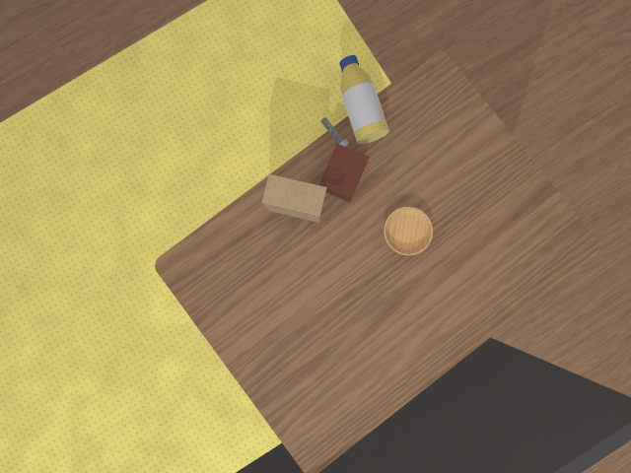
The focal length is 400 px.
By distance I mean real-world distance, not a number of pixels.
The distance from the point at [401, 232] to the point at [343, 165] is 6 inches.
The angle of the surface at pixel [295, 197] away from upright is 90°.
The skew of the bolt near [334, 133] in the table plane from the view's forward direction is 37°.
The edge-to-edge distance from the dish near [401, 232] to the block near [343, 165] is 3 inches.
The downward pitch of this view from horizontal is 86°.
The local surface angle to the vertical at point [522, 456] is 0°.
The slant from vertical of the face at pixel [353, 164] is 90°.
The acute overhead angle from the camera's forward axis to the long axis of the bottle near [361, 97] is 16°.
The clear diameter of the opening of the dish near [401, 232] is 3 inches.
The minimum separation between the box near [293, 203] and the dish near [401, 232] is 4 inches.
